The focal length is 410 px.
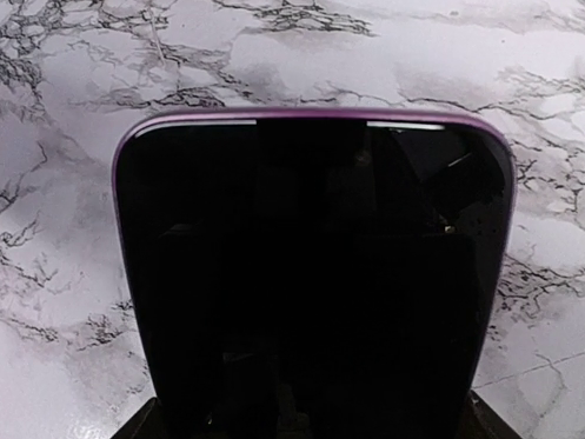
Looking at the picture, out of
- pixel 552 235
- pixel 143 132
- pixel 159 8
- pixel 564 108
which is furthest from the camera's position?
pixel 159 8

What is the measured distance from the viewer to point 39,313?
168 millimetres

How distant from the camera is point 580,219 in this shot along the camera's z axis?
0.538ft

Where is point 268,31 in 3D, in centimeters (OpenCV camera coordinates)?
(-1.4, -10.4, 20.9)

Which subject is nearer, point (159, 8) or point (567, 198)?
point (567, 198)

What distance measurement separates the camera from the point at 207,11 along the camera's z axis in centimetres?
21.9

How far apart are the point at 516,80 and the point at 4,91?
317 mm

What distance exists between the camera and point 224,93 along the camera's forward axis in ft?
0.649

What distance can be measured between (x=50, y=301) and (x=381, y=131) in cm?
17.4

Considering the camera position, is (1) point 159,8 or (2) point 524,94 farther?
(1) point 159,8

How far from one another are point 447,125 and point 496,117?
5.52 inches

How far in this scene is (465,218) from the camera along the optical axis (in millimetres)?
74

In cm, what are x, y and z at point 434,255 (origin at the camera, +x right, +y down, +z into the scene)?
(2.8, 0.7, 7.6)

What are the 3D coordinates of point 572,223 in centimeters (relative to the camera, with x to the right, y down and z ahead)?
(13.5, 0.2, 16.4)

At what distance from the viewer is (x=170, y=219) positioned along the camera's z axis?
0.075m

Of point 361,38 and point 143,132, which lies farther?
point 361,38

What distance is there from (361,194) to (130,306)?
0.133 meters

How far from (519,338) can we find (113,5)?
303mm

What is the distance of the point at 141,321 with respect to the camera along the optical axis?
0.269 ft

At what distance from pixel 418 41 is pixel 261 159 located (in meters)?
0.172

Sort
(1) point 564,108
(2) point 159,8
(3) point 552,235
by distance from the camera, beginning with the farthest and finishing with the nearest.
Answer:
(2) point 159,8 > (1) point 564,108 > (3) point 552,235

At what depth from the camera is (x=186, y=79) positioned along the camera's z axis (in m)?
0.202

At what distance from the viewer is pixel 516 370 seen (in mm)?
146
